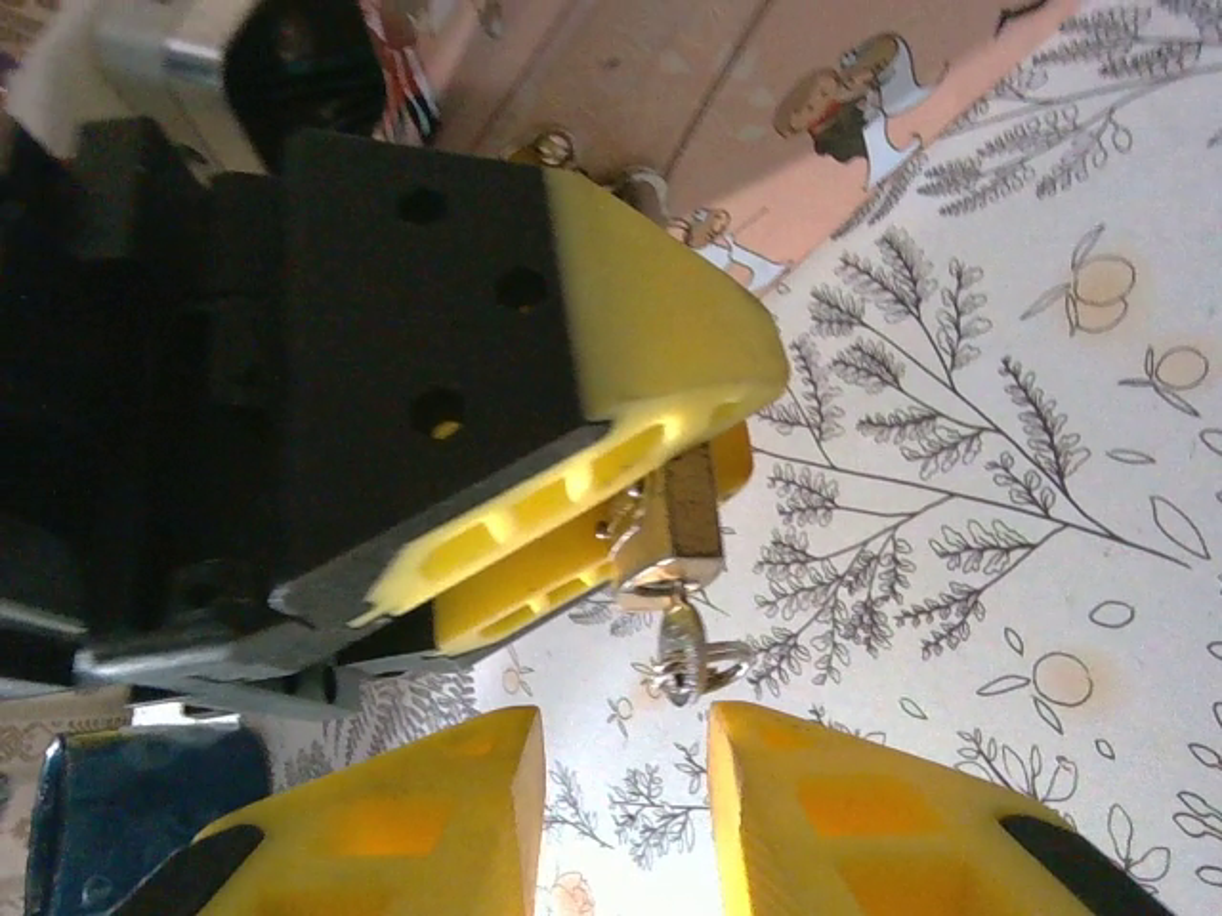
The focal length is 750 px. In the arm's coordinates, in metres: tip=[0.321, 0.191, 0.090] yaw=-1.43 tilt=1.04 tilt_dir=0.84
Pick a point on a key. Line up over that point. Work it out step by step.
Key: at (694, 653)
Going straight down, the gripper lands at: (915, 711)
Gap right in the image ≈ 0.000 m
Gap up in the image ≈ 0.011 m
Image right, in the arm's axes = (cos(yaw), sin(yaw)) = (cos(-1.43), sin(-1.43)) = (0.140, -0.990)
Image up, in the arm's axes = (-sin(yaw), cos(yaw)) = (0.990, 0.140)
Move = gap right × image right + gap up × image up = 0.000 × (0.140, -0.990) + 0.011 × (0.990, 0.140) = (0.011, 0.002) m
New position = tip + move = (0.321, 0.191) + (0.011, 0.002) = (0.332, 0.193) m
Length of the move = √(0.011² + 0.002²) = 0.011 m
Lined up before moving (within 0.02 m)? 0.011 < 0.02, so yes
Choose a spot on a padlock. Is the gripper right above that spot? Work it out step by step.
Padlock: at (684, 523)
Going straight down, the gripper lands at: (915, 711)
Gap right in the image ≈ 0.007 m, after correcting for the viewing angle (in raw pixels, the point is left of the landing spot)
Gap up in the image ≈ 0.027 m
Image right, in the arm's axes = (cos(yaw), sin(yaw)) = (cos(-1.43), sin(-1.43)) = (0.140, -0.990)
Image up, in the arm's axes = (-sin(yaw), cos(yaw)) = (0.990, 0.140)
Move = gap right × image right + gap up × image up = 0.007 × (0.140, -0.990) + 0.027 × (0.990, 0.140) = (0.028, -0.003) m
New position = tip + move = (0.321, 0.191) + (0.028, -0.003) = (0.349, 0.188) m
Length of the move = √(0.028² + (-0.003)²) = 0.028 m
Lined up (within 0.02 m)? 0.028 ≥ 0.02, so no
